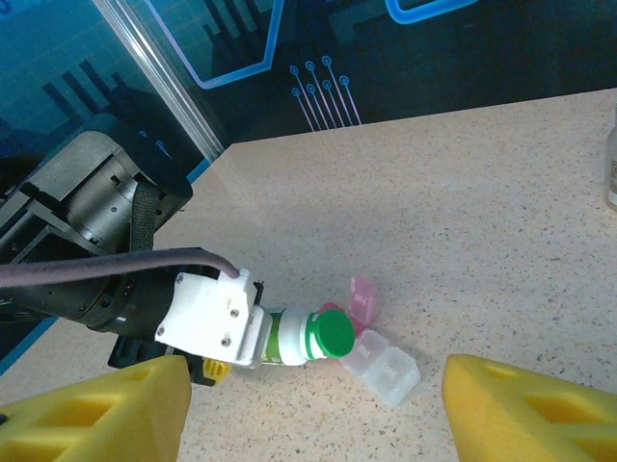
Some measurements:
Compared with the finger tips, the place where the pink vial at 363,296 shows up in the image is higher.
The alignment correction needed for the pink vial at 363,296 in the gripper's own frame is 5.1 cm to the right and 15.0 cm down.
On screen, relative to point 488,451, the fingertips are higher.
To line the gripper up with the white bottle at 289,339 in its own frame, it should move 1.7 cm to the left and 11.5 cm down.
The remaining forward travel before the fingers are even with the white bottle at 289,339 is 14.2 cm.
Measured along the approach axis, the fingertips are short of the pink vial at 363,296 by 24.3 cm.
